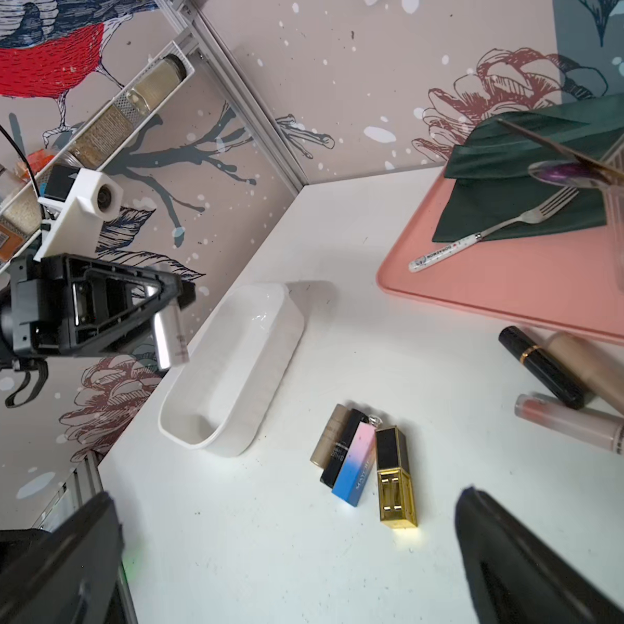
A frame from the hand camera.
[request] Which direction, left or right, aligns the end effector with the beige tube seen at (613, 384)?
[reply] right
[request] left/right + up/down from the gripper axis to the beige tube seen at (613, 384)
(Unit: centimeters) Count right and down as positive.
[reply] [23.3, 7.1]
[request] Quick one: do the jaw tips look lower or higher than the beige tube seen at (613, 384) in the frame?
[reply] lower
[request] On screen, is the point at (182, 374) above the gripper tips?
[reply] yes
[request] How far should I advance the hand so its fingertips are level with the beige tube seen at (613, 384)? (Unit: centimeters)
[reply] 14.2
